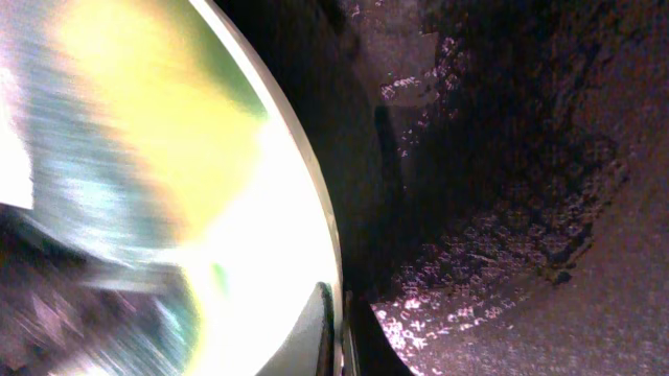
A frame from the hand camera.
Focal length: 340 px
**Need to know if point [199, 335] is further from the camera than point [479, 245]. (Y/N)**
Y

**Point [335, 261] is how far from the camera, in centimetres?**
roughly 8.6cm

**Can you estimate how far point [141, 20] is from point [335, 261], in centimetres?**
roughly 7.8cm

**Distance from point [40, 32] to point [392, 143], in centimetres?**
roughly 10.3cm

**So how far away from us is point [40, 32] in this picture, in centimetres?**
roughly 9.5cm

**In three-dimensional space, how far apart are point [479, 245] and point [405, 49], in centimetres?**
roughly 4.9cm

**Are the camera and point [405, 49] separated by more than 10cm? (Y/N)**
N

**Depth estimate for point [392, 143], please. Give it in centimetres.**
roughly 7.8cm

